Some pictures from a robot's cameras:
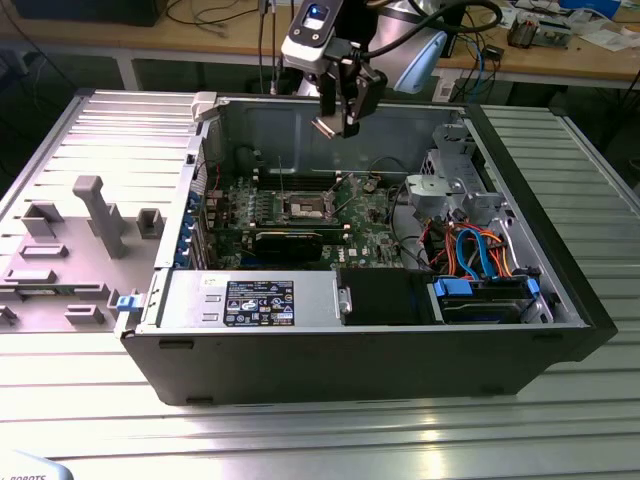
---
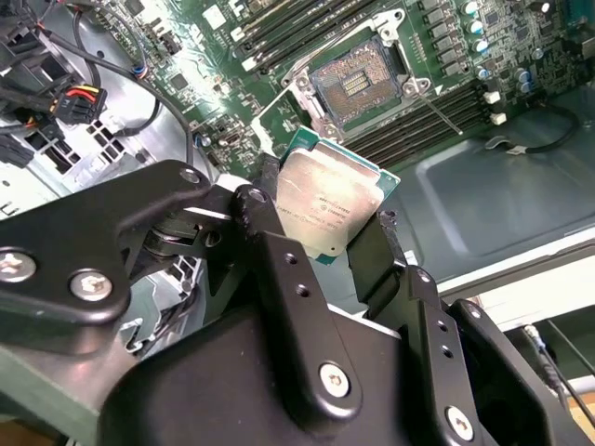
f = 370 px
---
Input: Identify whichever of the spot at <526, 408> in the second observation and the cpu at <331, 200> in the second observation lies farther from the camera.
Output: Between the spot at <526, 408> in the second observation and the cpu at <331, 200> in the second observation, the greater distance from the camera belongs to the cpu at <331, 200> in the second observation.
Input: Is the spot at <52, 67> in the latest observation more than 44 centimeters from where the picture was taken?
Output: No.
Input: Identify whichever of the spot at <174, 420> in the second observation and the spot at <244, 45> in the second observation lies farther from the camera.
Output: Comparing the spot at <174, 420> in the second observation with the spot at <244, 45> in the second observation, the object at greater depth is the spot at <244, 45> in the second observation.
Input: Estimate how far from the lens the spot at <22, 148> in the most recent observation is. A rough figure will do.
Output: Looking through the camera, the spot at <22, 148> in the most recent observation is about 24 centimeters away.
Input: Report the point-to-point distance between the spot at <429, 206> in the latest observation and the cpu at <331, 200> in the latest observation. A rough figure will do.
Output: Straight-line distance, the spot at <429, 206> in the latest observation to the cpu at <331, 200> in the latest observation: 16 centimeters.
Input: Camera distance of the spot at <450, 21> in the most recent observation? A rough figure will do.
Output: The distance from the camera to the spot at <450, 21> in the most recent observation comes out to 26 centimeters.
